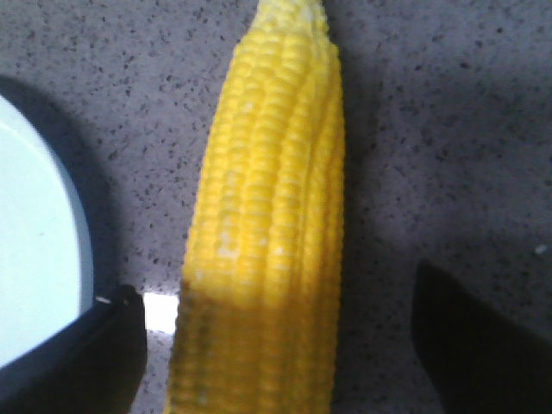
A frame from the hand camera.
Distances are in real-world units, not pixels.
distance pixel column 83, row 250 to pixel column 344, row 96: 11.5 centimeters.
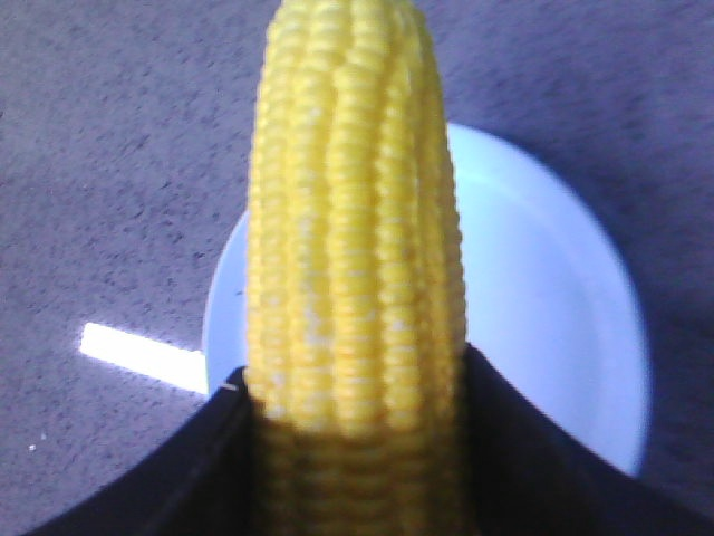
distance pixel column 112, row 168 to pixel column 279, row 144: 29.3 centimeters.
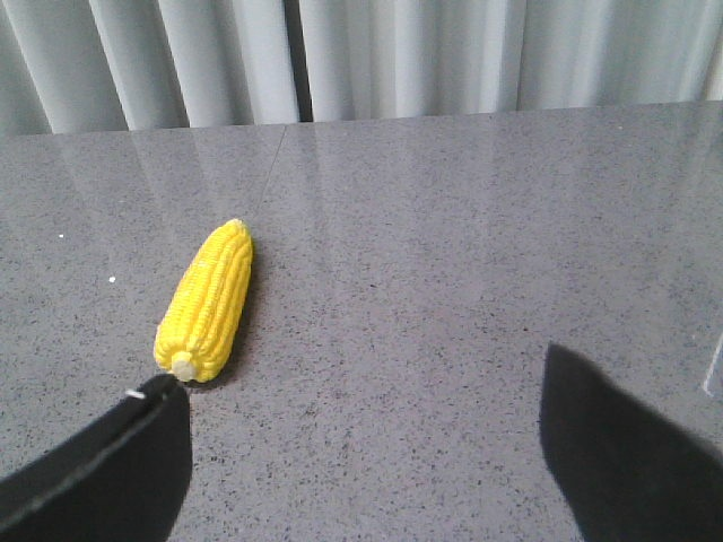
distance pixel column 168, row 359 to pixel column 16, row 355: 14.2 centimeters.
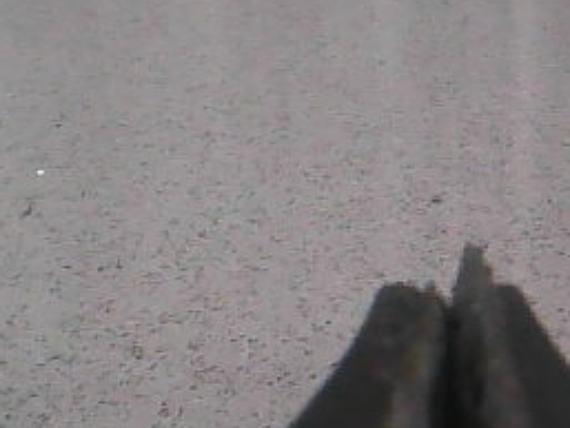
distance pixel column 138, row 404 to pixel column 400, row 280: 11.8 centimeters.
